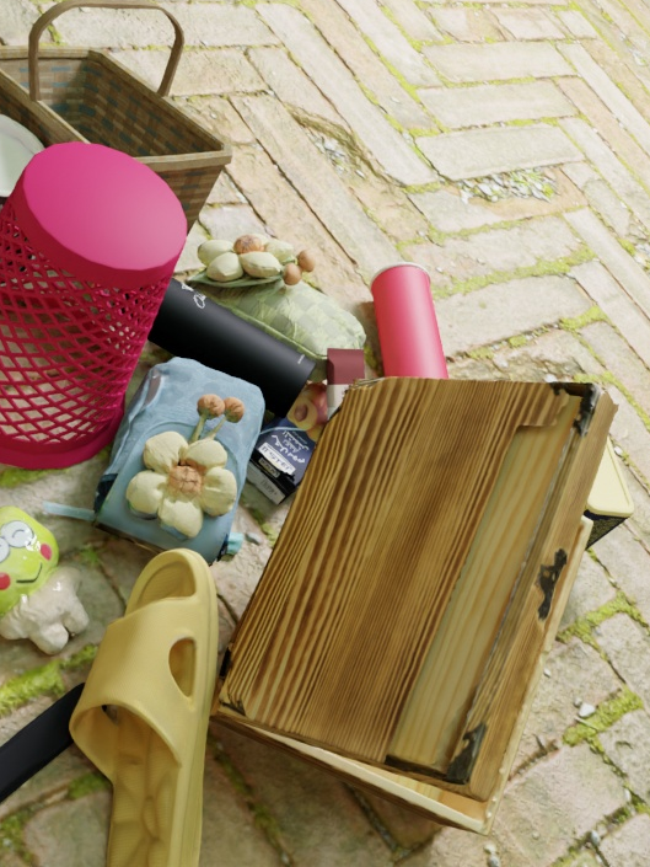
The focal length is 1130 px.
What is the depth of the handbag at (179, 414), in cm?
94.4
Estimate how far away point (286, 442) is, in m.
1.056
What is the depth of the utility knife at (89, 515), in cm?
95.4
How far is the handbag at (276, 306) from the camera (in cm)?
110.5
